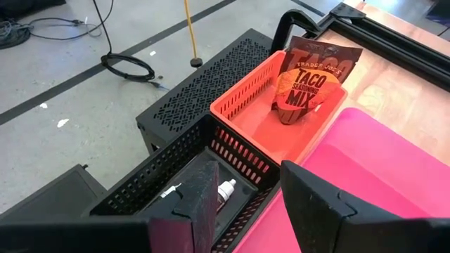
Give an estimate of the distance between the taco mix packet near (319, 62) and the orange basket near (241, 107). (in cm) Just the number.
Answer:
11.5
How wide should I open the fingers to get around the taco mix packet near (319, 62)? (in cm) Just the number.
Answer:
7.0
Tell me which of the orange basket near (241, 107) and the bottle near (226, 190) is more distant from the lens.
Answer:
orange basket
